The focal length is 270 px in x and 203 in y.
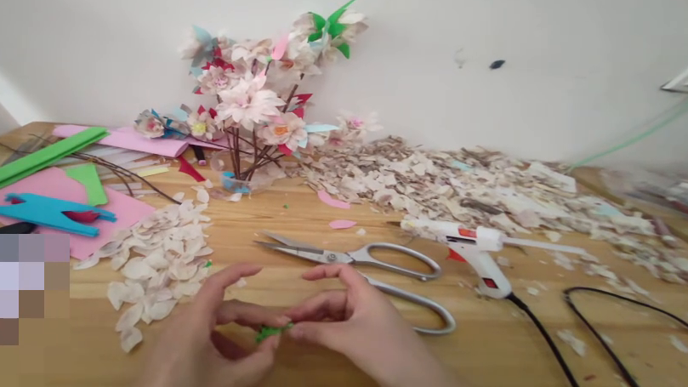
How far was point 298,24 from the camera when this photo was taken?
1.155 ft

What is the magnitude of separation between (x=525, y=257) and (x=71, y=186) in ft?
2.10

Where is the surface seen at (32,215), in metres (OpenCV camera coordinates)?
(-0.361, 0.044, 0.246)

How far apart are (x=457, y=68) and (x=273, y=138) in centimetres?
39.5

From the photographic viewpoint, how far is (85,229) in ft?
0.86

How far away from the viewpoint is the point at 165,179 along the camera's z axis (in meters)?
0.38

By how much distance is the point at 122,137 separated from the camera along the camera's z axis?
1.317 ft

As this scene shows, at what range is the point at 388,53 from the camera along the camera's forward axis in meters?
0.46

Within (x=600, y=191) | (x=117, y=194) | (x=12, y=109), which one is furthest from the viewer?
(x=600, y=191)

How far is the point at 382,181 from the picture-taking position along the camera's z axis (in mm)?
508

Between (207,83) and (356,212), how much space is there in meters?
0.35

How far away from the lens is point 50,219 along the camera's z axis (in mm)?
252

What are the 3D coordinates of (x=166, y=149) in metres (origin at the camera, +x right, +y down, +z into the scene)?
(-0.305, -0.094, 0.404)

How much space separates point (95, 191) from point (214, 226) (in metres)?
0.18

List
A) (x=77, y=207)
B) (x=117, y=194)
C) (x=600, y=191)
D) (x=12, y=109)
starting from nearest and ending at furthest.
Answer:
(x=77, y=207), (x=117, y=194), (x=12, y=109), (x=600, y=191)

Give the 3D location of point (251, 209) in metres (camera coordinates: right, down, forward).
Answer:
(-0.132, 0.033, 0.387)

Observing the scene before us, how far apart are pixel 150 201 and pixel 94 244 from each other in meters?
0.10

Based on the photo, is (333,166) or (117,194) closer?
(117,194)

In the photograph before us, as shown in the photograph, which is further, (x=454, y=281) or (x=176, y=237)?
(x=454, y=281)

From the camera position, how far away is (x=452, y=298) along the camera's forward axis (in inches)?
15.23

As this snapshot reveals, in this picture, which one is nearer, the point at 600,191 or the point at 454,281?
the point at 454,281

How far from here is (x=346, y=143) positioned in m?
0.45

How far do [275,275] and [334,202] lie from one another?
180 mm
